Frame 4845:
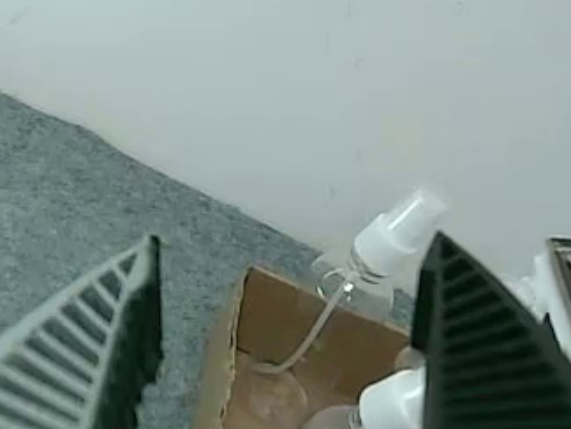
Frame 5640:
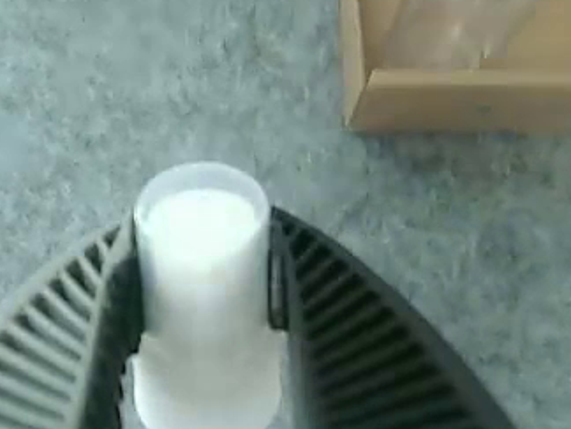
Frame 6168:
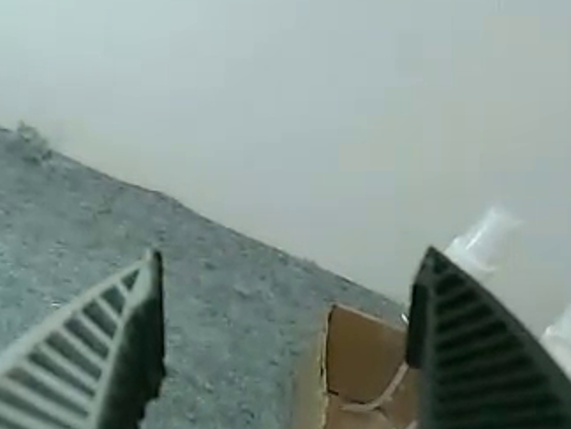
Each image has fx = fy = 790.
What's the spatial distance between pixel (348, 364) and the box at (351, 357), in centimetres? 0.6 centimeters
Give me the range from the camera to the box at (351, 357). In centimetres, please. 51.7 centimeters
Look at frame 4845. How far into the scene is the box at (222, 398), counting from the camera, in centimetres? 34.0 centimeters
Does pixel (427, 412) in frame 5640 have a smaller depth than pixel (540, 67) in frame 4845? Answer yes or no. Yes
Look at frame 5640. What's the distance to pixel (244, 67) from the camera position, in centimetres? 31.2 centimeters
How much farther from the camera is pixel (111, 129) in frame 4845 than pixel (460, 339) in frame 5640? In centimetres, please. 23.9 centimeters
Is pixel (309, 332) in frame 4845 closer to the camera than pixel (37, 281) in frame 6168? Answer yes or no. Yes
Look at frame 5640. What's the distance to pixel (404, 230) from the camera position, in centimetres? 30.3 centimeters
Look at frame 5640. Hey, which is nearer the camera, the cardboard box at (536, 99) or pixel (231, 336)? Pixel (231, 336)
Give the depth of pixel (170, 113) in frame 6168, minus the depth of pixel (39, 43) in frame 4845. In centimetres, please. 8.6 centimeters
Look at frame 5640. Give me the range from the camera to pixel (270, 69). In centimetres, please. 31.3 centimeters
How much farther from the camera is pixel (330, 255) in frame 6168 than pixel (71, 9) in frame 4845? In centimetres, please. 13.4 centimeters
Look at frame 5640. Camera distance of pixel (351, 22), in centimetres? 29.5 centimeters
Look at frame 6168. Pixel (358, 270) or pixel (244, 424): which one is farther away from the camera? Pixel (358, 270)
